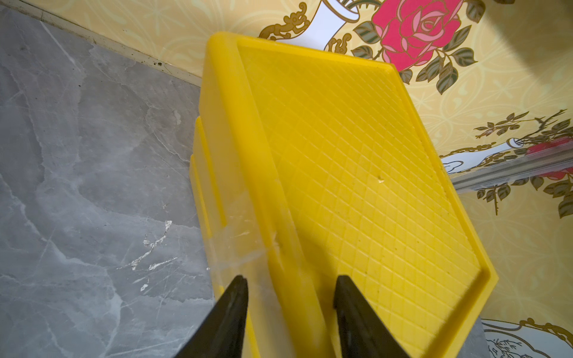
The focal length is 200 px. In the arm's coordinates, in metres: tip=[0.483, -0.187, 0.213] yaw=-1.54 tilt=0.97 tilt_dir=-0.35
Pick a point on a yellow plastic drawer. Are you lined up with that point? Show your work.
Yellow plastic drawer: pixel (325, 193)
Going straight down, the gripper lands at: (288, 286)
Offset right in the image ≈ 0.020 m
Offset up in the image ≈ 0.044 m
Image right, in the arm's axes = (cos(yaw), sin(yaw)) = (cos(-1.54), sin(-1.54)) = (0.031, -1.000)
Image up, in the arm's axes = (-sin(yaw), cos(yaw)) = (1.000, 0.031)
Move = offset right * image right + offset up * image up = 0.020 * (0.031, -1.000) + 0.044 * (1.000, 0.031) = (0.045, -0.019) m
Target = tip + move = (0.483, -0.187) + (0.045, -0.019) = (0.528, -0.206) m
Length of the move = sqrt(0.045^2 + (-0.019)^2) = 0.049 m
Lined up (within 0.02 m)? 0.049 >= 0.02, so no
